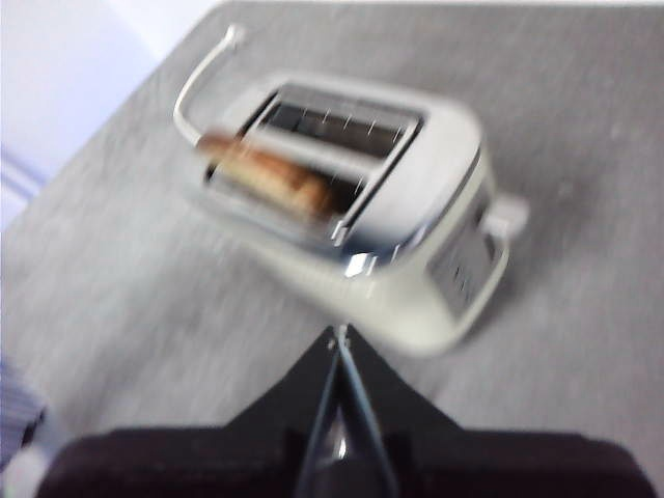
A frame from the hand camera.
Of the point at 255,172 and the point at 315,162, the point at 315,162 is lower.
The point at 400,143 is 180 mm above the countertop.
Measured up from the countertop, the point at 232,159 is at 216 mm.
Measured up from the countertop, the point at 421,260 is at 157 mm.
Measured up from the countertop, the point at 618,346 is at 0 mm.
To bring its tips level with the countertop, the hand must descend 301 mm.
